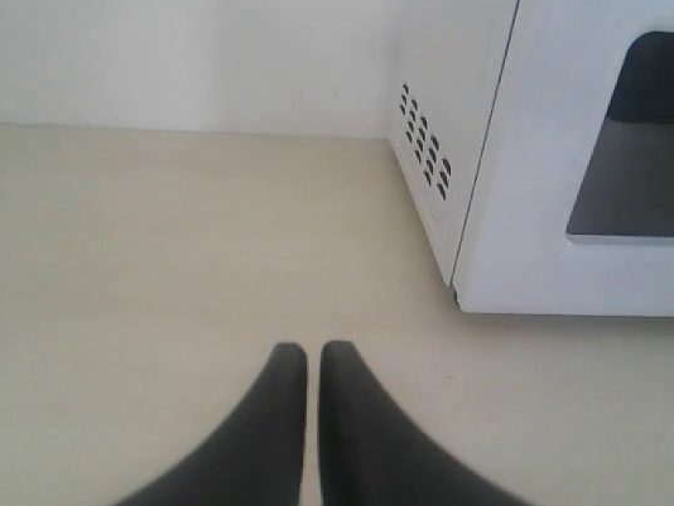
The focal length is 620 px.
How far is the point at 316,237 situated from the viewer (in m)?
0.501

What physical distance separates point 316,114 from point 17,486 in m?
0.436

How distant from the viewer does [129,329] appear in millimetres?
395

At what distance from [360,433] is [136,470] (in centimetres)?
26.5

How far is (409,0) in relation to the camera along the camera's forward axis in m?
0.536

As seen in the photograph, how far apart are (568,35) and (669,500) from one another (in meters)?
0.236

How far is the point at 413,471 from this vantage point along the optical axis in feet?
0.237

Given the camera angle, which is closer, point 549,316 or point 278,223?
point 549,316

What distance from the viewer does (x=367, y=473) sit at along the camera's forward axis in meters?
0.071

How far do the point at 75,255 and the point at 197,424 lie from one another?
191mm

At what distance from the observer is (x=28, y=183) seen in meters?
0.536

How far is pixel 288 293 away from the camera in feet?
1.438

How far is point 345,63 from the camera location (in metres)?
0.596

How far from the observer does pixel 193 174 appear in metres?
0.572

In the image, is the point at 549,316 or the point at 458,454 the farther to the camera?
the point at 549,316

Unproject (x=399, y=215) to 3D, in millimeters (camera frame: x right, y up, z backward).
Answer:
(54, 33, -541)

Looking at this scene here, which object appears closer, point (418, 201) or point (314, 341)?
point (314, 341)

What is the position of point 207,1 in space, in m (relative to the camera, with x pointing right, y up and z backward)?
(-0.115, 0.224, -0.550)

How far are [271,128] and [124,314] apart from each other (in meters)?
0.293

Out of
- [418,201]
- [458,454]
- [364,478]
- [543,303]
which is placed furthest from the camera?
[418,201]

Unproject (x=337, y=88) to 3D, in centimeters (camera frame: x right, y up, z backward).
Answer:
(0.1, 16.2, -61.3)

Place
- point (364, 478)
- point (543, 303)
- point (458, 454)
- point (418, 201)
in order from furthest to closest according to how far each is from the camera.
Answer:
1. point (418, 201)
2. point (543, 303)
3. point (458, 454)
4. point (364, 478)

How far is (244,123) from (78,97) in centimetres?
16.1
